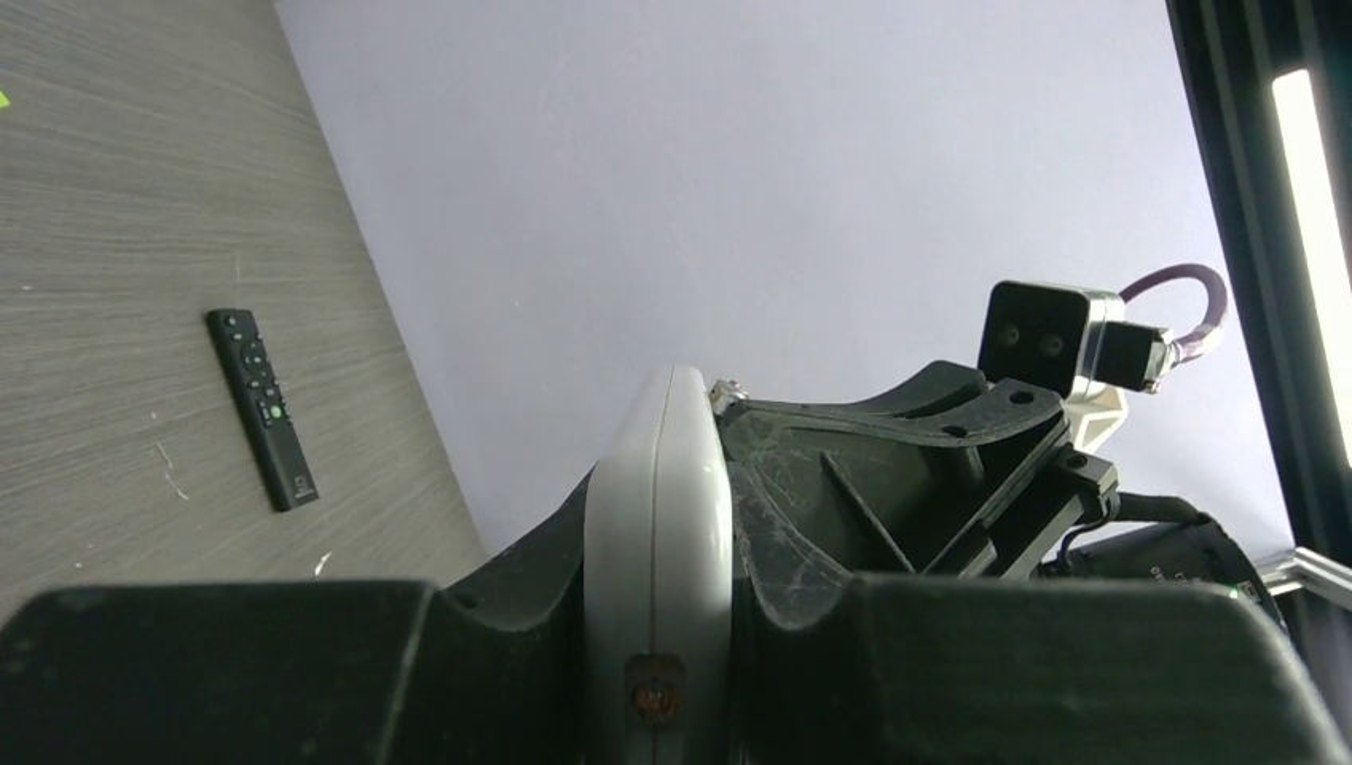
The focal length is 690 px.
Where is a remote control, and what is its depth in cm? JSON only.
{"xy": [236, 338], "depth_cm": 48.8}
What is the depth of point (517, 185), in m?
0.778
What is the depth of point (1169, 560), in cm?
24.8
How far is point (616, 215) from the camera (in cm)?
78.4
